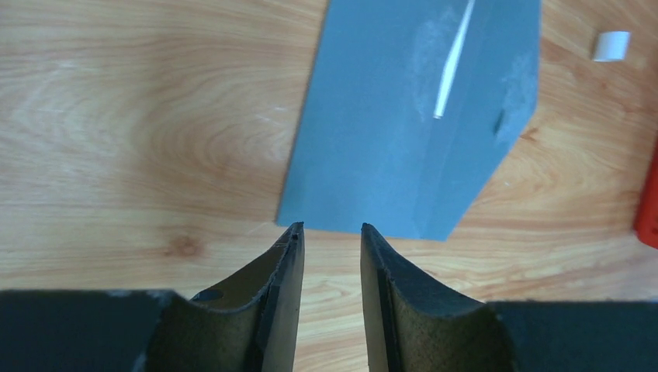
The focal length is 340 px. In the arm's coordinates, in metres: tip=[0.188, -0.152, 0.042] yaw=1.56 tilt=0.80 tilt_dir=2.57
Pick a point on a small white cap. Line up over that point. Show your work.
Small white cap: pixel (613, 40)
Where the gripper would land: (298, 206)
Gap right in the picture ≈ 0.269 m
Gap up in the picture ≈ 0.110 m
Picture right, in the arm's axes = (cos(yaw), sin(yaw)) = (cos(1.56), sin(1.56)) = (0.011, 1.000)
Picture up, in the arm's axes = (-sin(yaw), cos(yaw)) = (-1.000, 0.011)
Move = gap right · picture right + gap up · picture up = 0.269 · (0.011, 1.000) + 0.110 · (-1.000, 0.011) = (-0.107, 0.270) m
Target = tip + move = (0.188, -0.152) + (-0.107, 0.270) = (0.081, 0.118) m
Length of the move = √((-0.107)² + 0.270²) = 0.290 m
Lined up before the move (within 0.02 m)? 0.290 ≥ 0.02, so no
